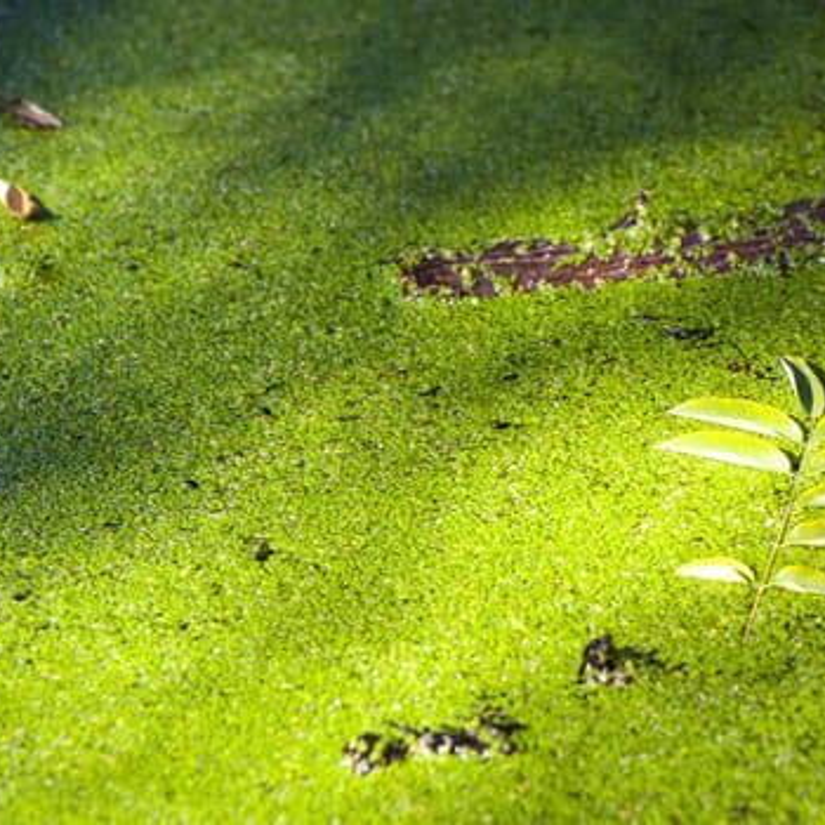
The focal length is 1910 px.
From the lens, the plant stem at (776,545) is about 80.6 cm away.
